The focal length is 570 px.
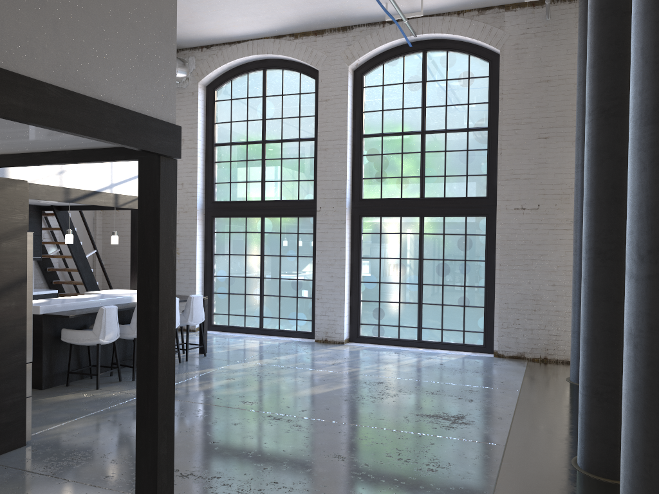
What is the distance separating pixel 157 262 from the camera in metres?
3.28

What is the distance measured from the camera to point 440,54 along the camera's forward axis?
9.43 metres

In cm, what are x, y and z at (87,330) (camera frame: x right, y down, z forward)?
(-290, 89, 683)

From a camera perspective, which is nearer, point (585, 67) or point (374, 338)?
point (585, 67)

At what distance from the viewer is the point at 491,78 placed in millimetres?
9067

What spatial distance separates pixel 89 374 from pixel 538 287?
20.7ft

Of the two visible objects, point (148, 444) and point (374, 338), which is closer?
point (148, 444)

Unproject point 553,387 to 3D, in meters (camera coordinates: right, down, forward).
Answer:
(2.74, 1.61, 6.96)

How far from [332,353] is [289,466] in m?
4.59

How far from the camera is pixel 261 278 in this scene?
10.7 meters

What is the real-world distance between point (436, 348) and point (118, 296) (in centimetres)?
504

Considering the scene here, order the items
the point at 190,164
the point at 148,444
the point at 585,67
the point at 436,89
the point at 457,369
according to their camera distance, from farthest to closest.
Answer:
the point at 190,164 → the point at 436,89 → the point at 457,369 → the point at 585,67 → the point at 148,444

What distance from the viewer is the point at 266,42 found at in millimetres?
10260

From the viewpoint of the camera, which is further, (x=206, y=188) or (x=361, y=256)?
(x=206, y=188)

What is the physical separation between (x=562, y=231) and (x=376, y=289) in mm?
3151

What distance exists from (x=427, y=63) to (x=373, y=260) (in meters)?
3.42

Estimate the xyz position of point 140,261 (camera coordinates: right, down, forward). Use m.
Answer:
(-1.10, 0.03, 3.32)

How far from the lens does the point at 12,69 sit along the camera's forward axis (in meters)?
2.38

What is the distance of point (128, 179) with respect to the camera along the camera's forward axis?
27.9 feet

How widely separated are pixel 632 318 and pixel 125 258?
1112 centimetres

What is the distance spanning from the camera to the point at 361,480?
412 cm

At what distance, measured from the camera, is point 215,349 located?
9.12 meters

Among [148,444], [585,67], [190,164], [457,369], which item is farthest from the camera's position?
[190,164]
